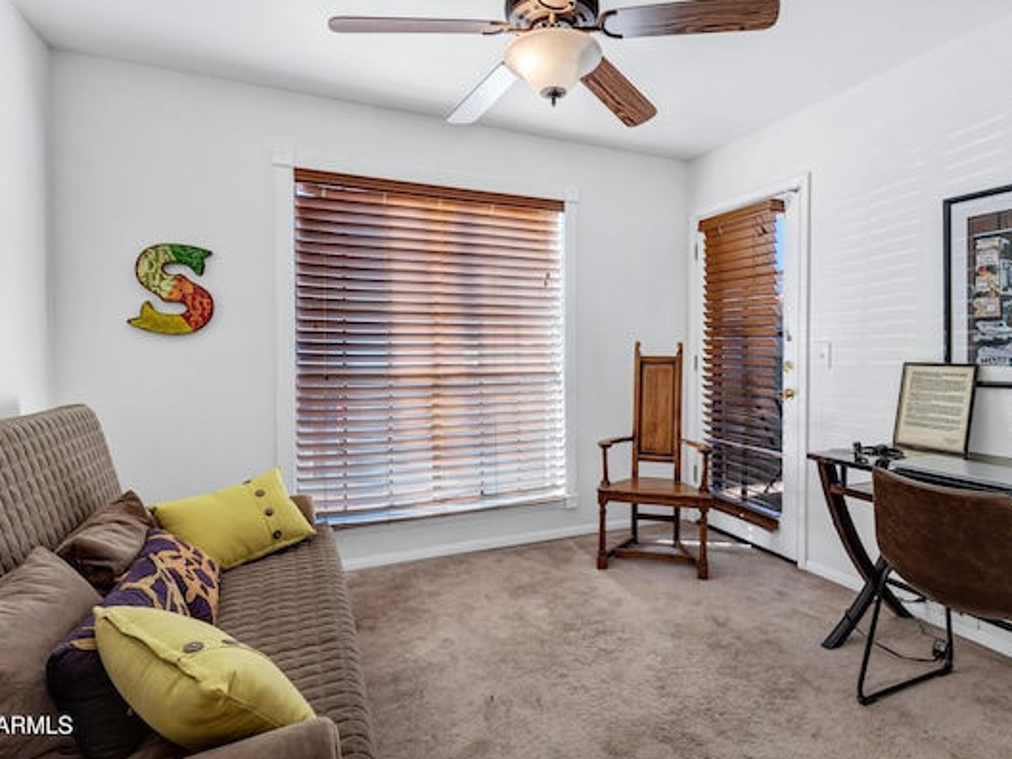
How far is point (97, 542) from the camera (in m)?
1.53
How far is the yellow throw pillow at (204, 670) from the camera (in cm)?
102.2
